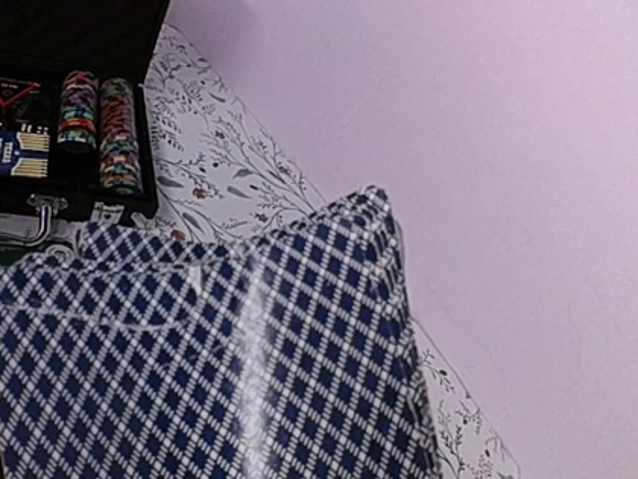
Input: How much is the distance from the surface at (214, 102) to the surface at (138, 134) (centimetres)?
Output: 20 centimetres.
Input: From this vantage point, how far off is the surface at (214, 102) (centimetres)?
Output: 69 centimetres.
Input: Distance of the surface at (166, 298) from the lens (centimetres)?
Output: 7 centimetres.
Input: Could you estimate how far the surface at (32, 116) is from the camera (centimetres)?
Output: 46 centimetres.
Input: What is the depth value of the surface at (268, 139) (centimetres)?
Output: 69 centimetres.
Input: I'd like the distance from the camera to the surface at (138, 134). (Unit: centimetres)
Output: 51 centimetres.
